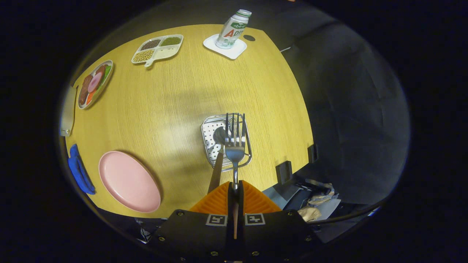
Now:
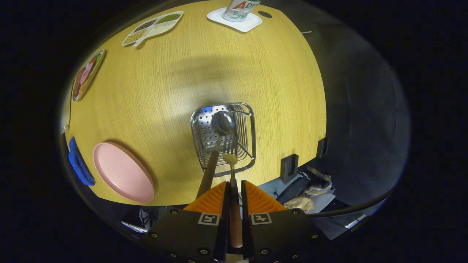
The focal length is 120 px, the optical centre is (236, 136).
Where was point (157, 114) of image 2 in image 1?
[167, 129]
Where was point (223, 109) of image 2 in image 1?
[222, 124]
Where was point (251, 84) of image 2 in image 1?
[242, 104]
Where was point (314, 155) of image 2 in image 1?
[306, 161]
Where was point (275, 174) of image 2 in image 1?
[273, 181]
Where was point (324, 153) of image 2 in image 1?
[316, 158]
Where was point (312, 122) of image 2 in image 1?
[298, 132]
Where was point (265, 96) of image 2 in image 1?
[254, 113]
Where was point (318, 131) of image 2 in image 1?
[305, 138]
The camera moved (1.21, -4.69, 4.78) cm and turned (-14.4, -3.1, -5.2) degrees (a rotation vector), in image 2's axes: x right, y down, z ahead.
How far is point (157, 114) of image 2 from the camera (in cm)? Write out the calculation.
Same point in image 1: (167, 129)
Lens distortion: too large to triangulate
Estimated depth ≈ 19.8 cm
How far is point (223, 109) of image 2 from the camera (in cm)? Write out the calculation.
Same point in image 1: (222, 124)
Lens distortion: too large to triangulate
Estimated depth ≈ 22.6 cm
